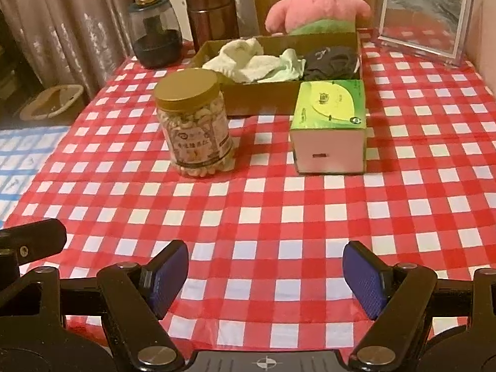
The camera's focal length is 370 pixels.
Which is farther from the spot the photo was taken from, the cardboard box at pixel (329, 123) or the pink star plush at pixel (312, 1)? The pink star plush
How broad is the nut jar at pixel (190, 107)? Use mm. Around 92 mm
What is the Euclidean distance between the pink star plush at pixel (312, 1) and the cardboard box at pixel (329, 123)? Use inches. Around 15.6 in
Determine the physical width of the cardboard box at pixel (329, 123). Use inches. Around 3.8 in
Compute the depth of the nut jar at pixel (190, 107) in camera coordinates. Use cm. Around 48.1 cm
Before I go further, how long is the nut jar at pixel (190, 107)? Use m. Around 0.159 m
